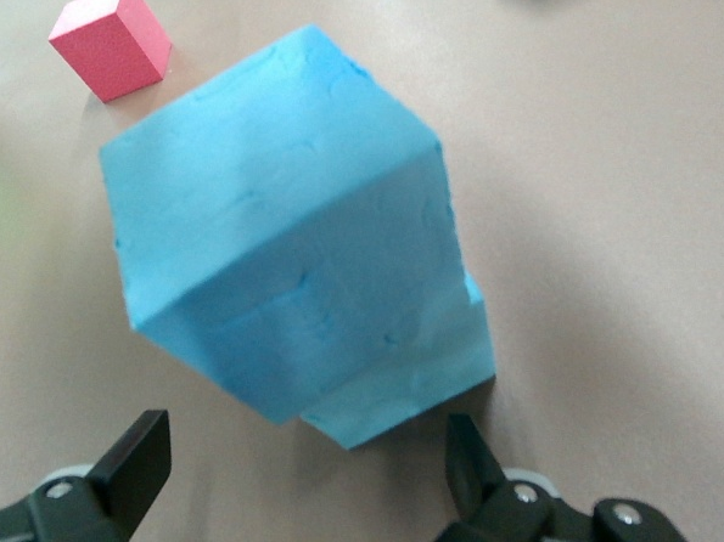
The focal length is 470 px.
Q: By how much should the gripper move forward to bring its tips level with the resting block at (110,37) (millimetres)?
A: approx. 212 mm
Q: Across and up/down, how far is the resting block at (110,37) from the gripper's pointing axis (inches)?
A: left: 6.4 in, up: 7.8 in
